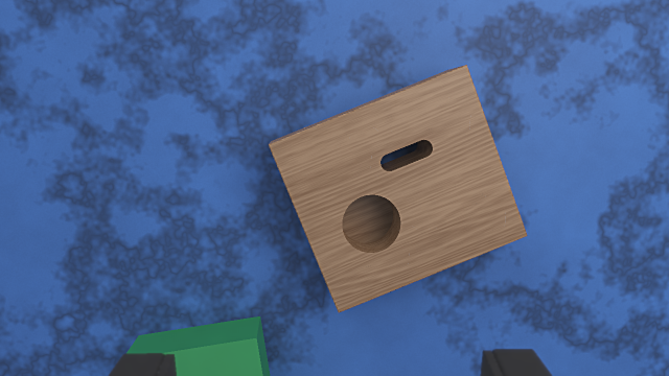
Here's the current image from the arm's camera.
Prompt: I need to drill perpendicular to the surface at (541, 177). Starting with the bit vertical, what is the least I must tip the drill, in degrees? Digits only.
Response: 0

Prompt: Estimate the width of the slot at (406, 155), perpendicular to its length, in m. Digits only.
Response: 0.01

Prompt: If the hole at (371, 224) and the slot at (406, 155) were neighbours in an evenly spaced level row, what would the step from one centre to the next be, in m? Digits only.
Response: 0.04

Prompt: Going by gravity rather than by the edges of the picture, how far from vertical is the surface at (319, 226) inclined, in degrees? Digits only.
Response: 90

